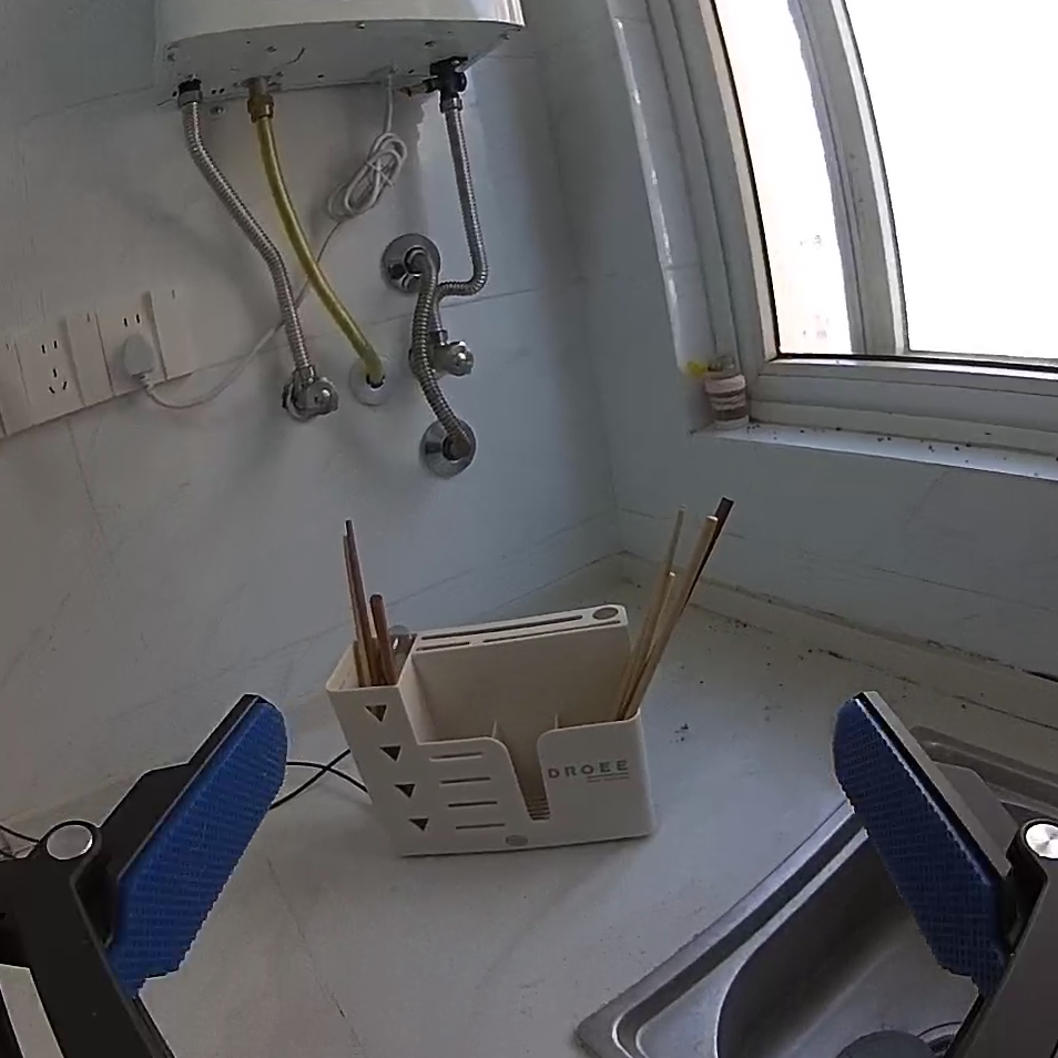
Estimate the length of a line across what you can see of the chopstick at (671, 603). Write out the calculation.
Actual size ≈ 16.5 cm
Opposite edges: (618, 715), (721, 500)
Apparent size = √((721 − 618)² + (715 − 500)²) = 238 px
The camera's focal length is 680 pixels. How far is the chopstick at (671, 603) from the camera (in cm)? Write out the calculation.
Distance from the camera = focal length × actual size / apparent size = 680 × 16.5 / 238 = 47.1 cm
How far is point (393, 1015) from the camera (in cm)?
34.6
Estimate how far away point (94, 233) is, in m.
0.49
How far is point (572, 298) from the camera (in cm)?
81.4
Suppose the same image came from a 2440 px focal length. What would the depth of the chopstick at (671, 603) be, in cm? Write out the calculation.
Distance from the camera = focal length × actual size / apparent size = 2440 × 16.5 / 238 = 169.2 cm
